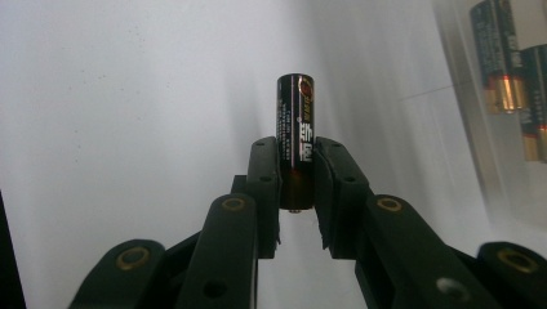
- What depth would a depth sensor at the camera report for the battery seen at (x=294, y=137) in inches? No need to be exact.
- Its depth is about 4 inches.
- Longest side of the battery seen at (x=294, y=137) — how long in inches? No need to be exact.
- 2 inches end to end.
